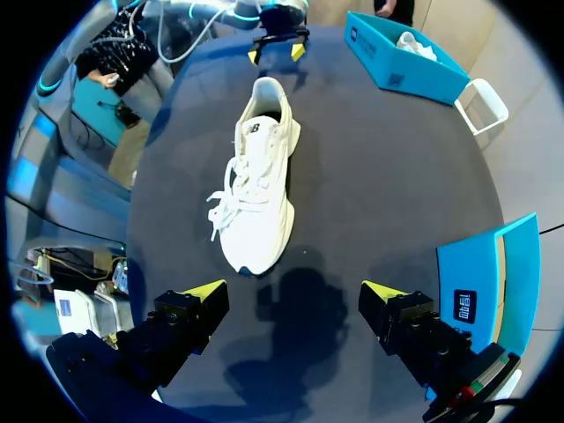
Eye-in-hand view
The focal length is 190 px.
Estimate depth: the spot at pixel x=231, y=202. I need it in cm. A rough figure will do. 24 cm
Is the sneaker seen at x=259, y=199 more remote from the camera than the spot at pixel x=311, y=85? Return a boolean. false
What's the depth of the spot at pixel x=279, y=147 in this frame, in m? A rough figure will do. 0.26 m
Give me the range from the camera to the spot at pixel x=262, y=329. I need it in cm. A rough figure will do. 25 cm
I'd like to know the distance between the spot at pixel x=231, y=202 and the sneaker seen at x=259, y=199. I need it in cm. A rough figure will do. 4 cm
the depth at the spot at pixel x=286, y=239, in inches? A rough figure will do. 11 in
